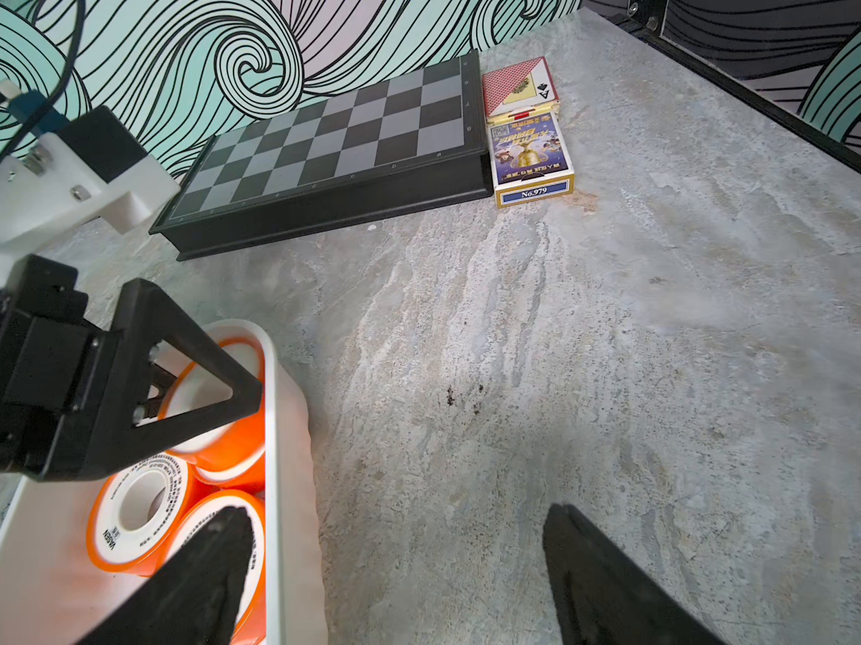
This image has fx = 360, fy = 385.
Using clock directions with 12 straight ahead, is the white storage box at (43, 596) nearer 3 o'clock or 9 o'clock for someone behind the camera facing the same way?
9 o'clock
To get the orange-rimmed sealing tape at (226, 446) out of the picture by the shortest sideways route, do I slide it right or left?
Left
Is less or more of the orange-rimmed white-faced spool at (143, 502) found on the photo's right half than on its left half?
Less
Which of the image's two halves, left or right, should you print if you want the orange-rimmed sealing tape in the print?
Left
